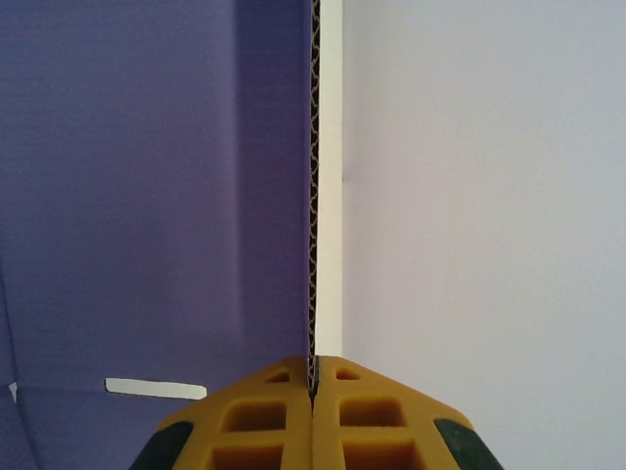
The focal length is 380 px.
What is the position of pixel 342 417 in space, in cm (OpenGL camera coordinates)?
(0.5, -3.5, -7.2)

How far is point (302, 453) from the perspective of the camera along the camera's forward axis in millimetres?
56

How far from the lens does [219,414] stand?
6.6 centimetres

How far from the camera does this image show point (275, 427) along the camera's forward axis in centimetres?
7.3

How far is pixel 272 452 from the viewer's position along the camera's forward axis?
0.059 metres

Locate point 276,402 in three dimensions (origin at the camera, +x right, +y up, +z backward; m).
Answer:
(-0.007, -0.032, -0.072)

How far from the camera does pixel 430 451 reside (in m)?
0.055

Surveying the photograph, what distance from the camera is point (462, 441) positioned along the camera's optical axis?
0.058m

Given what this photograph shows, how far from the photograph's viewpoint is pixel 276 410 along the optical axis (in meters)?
0.072

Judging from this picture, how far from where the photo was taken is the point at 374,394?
0.073 metres

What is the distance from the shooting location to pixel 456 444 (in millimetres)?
57
